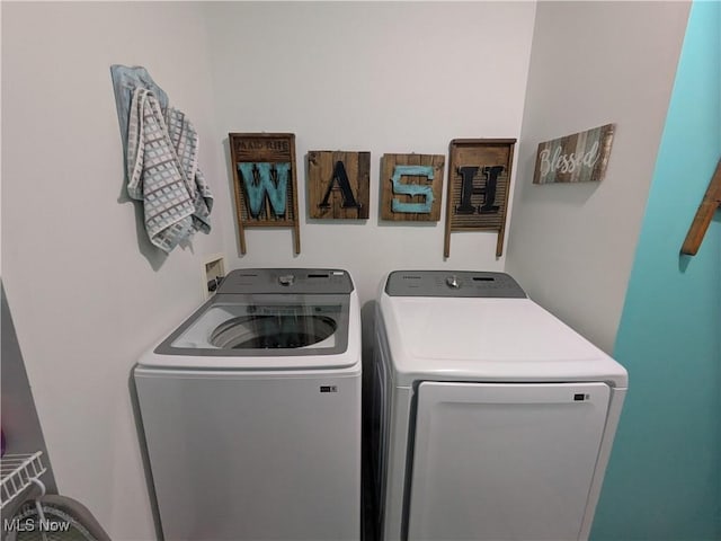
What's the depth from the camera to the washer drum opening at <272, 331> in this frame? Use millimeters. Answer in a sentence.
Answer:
Measured from the camera, the washer drum opening at <272, 331> is 1479 millimeters away.
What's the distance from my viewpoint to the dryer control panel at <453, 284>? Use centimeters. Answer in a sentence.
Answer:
The estimated depth of the dryer control panel at <453, 284> from the camera is 153.4 centimeters.
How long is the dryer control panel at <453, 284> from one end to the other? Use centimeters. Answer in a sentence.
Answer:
Taking its longest dimension, the dryer control panel at <453, 284> measures about 57.8 centimeters.
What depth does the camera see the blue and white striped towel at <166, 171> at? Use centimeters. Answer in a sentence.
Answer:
The blue and white striped towel at <166, 171> appears at a camera distance of 110.9 centimeters.
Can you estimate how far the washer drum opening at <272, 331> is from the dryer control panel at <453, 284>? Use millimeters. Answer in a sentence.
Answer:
The real-world distance between the dryer control panel at <453, 284> and the washer drum opening at <272, 331> is approximately 773 millimeters.
